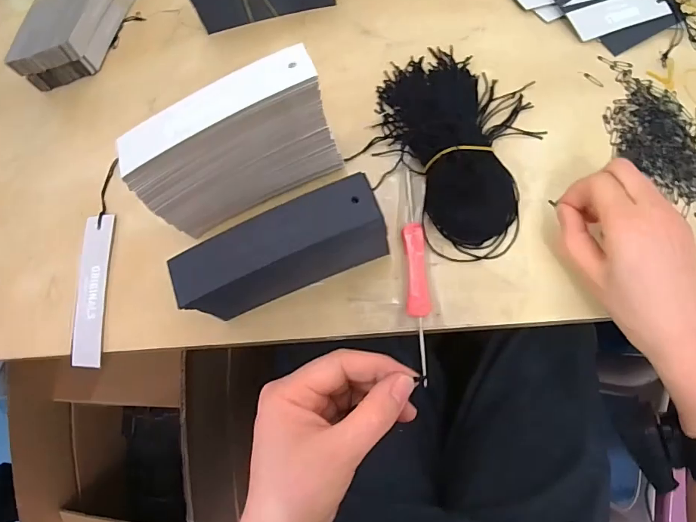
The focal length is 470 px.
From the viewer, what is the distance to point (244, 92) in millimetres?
245

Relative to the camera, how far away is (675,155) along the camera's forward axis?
31.3 cm

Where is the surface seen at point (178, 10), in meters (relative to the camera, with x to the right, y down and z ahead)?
(-0.187, -0.271, 0.422)

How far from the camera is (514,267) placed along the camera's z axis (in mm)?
306

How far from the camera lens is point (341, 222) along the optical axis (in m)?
0.254

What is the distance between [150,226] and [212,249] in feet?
0.432

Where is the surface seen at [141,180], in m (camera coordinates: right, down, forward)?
(-0.123, -0.051, 0.255)

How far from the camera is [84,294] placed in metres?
0.343

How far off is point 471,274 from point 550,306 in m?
0.060

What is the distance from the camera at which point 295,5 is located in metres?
0.380

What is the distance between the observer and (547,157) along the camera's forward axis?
12.75 inches

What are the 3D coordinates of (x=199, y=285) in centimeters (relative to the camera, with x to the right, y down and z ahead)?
(-8.5, 1.2, 25.6)

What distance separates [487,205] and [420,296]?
79 mm

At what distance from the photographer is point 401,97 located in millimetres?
351

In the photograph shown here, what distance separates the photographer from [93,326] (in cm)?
33.4
